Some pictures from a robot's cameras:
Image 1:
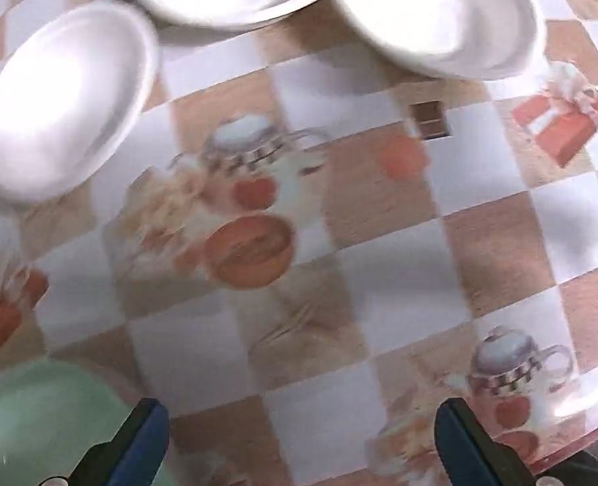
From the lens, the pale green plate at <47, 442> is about 0.174 m away.
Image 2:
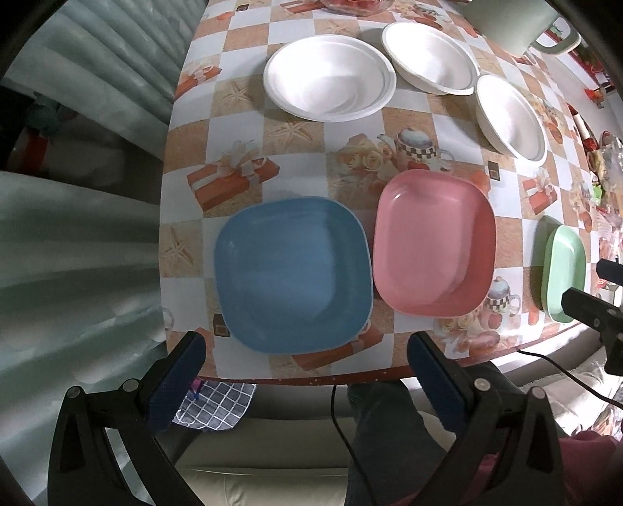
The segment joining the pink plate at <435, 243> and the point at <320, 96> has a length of 0.189 m.
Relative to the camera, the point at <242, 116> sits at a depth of 0.210 m.
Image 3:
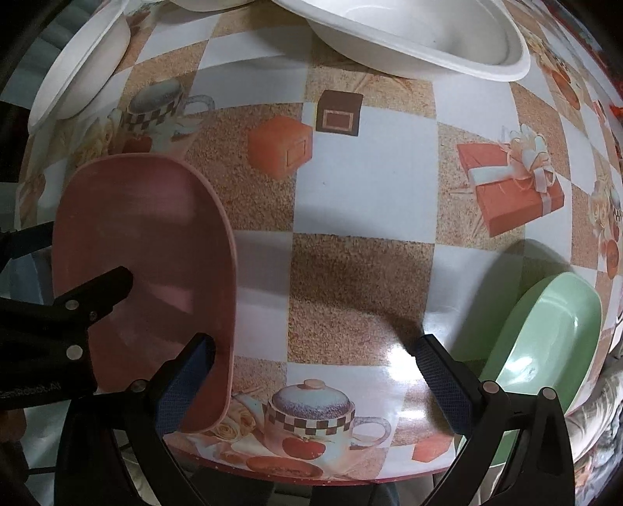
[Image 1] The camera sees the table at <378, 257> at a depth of 0.218 m.
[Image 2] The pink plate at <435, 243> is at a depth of 0.209 m.
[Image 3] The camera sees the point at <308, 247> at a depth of 0.103 m.
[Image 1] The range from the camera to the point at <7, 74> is 0.189 m.
